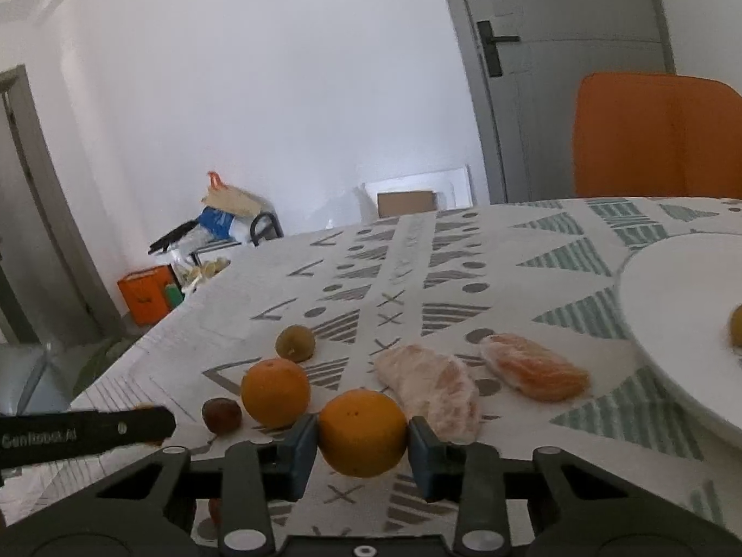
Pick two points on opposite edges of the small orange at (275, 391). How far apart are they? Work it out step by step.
True size ≈ 4.0 cm
Edges: (251, 416), (300, 367)
Size in pixels = √((300 − 251)² + (416 − 367)²) = 69 px
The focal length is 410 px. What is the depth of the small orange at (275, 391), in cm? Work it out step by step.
Distance = focal length × true size / size in pixels = 410 × 4.0 / 69 = 23.8 cm
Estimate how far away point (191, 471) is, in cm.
8.3
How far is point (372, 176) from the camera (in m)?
1.68
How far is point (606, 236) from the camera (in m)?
0.32
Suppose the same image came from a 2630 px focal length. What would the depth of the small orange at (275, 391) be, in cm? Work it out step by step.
Distance = focal length × true size / size in pixels = 2630 × 4.0 / 69 = 152.5 cm
